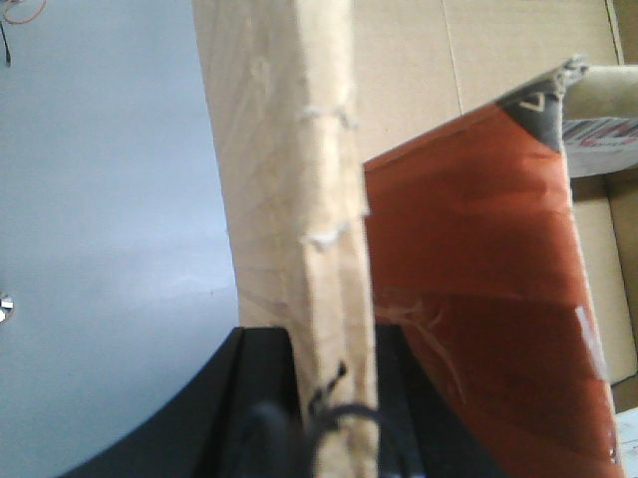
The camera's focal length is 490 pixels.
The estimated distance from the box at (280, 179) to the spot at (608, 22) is 13.7 in.
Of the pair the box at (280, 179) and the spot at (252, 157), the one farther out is the spot at (252, 157).
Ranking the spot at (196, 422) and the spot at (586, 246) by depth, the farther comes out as the spot at (586, 246).
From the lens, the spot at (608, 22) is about 13.5 in away.
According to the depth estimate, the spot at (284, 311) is 4.2 in from the camera.
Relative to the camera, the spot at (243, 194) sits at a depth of 6.2 in.
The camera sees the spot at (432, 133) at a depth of 6.9 in.
